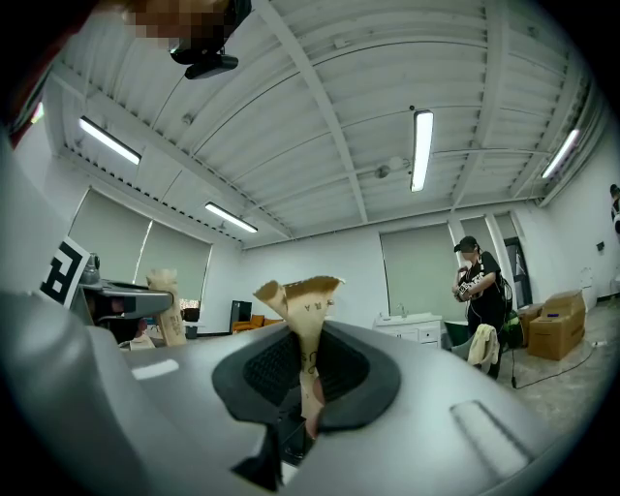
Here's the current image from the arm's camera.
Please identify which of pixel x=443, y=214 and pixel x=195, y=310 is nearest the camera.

pixel x=443, y=214

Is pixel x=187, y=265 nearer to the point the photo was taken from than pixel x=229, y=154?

no

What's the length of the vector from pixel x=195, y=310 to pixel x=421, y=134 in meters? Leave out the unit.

4.98

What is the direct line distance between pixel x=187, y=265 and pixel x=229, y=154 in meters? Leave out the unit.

2.90

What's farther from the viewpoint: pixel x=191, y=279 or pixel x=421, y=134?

pixel x=191, y=279

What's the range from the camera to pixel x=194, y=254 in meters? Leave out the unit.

3.11

